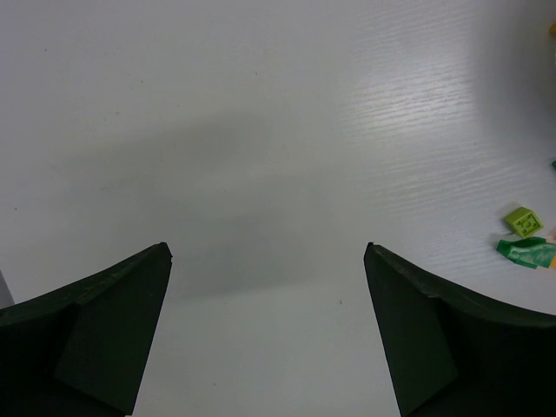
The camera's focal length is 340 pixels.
Question: The tiny lime brick located at x=524, y=221 width?
Answer: 19 mm

Question: what depth is the tiny lime brick located at x=524, y=221 at
Answer: 247 mm

